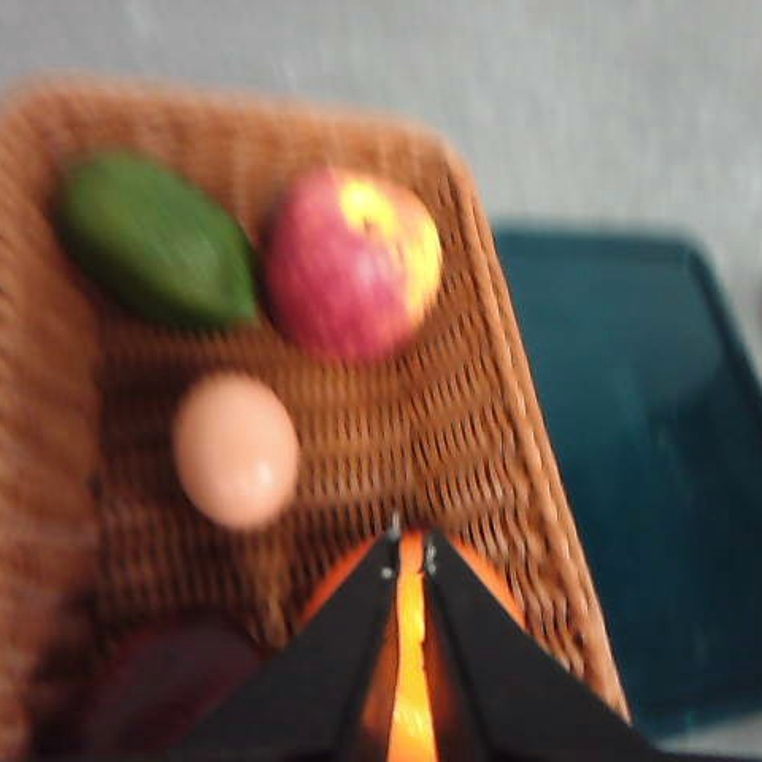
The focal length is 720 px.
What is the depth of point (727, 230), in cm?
48.7
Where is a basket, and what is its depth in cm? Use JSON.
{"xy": [83, 543], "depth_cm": 25.1}
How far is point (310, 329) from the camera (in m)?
0.288
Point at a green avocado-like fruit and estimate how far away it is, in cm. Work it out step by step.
Position in the image: (138, 229)
Opposite edges: (117, 297), (204, 193)
Size in pixels = sqrt((204 - 117)^2 + (297 - 193)^2) = 136 px
Physical size: about 5.2 cm
Depth = focal length * physical size / size in pixels = 720 * 5.2 / 136 = 27.5 cm
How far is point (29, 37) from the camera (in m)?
0.354
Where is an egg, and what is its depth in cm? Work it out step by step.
Position in the image: (234, 435)
Opposite edges: (236, 373), (236, 529)
Size in pixels = 529 - 373 = 156 px
Physical size: about 5.8 cm
Depth = focal length * physical size / size in pixels = 720 * 5.8 / 156 = 26.8 cm
